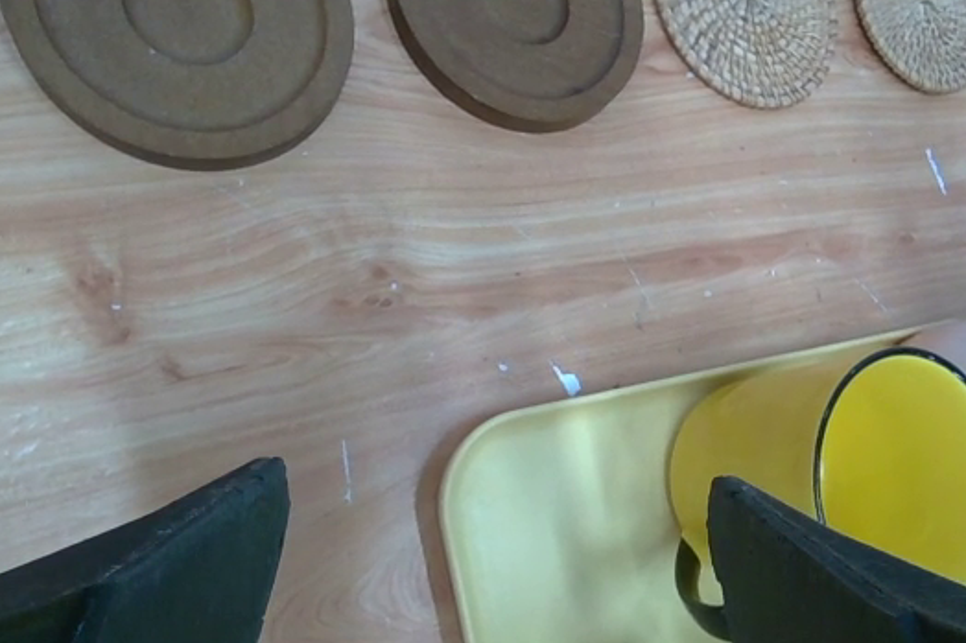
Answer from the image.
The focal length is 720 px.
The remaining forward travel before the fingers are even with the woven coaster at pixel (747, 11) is 27cm.
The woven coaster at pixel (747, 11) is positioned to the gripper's right.
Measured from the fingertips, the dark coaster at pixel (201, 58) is 19cm away.
